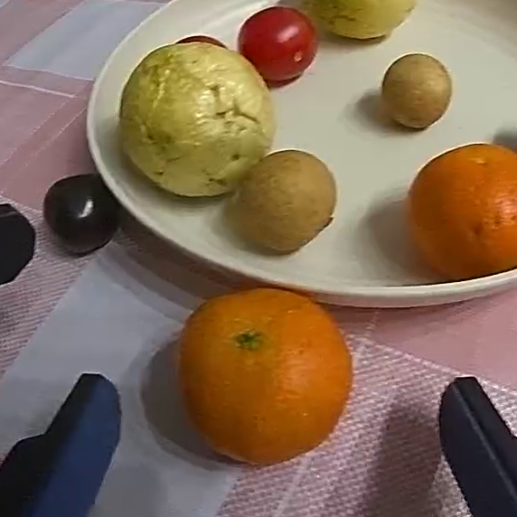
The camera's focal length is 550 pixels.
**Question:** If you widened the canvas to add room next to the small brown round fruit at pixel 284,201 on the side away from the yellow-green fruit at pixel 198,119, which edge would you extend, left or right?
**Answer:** right

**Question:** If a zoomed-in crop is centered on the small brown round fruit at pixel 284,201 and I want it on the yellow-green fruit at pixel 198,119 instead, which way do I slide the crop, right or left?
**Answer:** left

